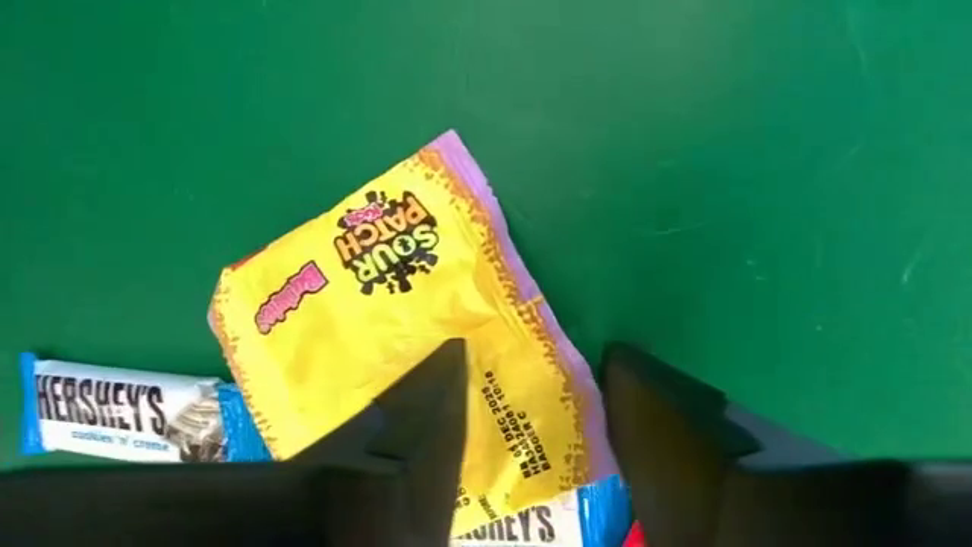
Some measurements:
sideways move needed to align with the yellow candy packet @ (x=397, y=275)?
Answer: 0.032 metres to the left.
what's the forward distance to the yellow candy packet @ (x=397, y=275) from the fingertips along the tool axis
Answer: ~0.006 metres.
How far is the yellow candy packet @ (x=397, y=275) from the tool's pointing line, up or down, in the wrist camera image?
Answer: 0.017 metres up.
